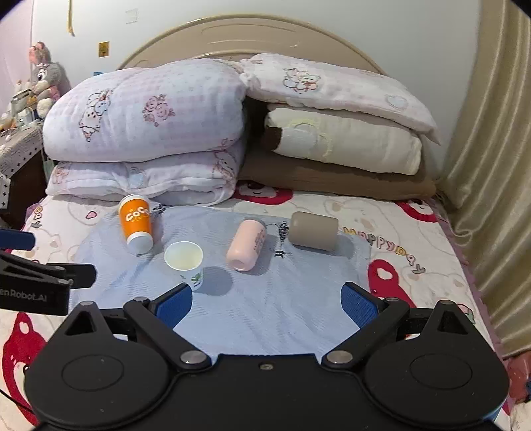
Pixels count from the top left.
A hand reaching in from which edge of the photo is more likely to knock the white paper cup at pixel (183,256), left or right?
left
Would panning the wrist camera slightly left bring the white paper cup at pixel (183,256) nearer the image centre?
yes
